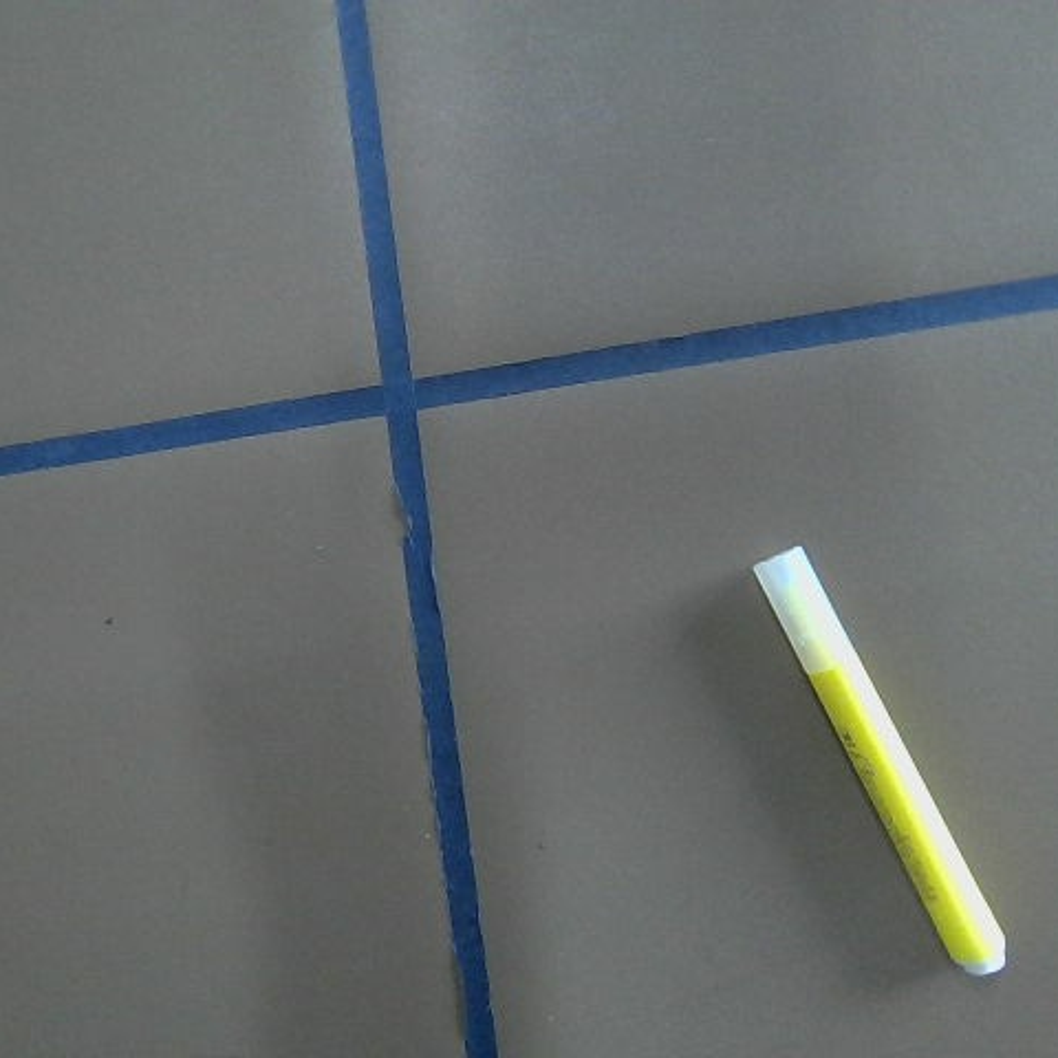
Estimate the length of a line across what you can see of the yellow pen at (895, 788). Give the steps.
Real size ≈ 13.4 cm
Opposite edges: (774, 555), (991, 973)
Size in the image = √((991 - 774)² + (973 - 555)²) = 471 px
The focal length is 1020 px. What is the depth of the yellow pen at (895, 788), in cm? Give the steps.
Depth = focal length × real size / size in the image = 1020 × 13.4 / 471 = 29.0 cm
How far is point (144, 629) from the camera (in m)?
0.345
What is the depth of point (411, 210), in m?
0.334
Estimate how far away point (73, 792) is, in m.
0.347
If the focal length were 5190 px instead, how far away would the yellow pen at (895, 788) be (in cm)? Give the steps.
Depth = focal length × real size / size in the image = 5190 × 13.4 / 471 = 147.7 cm
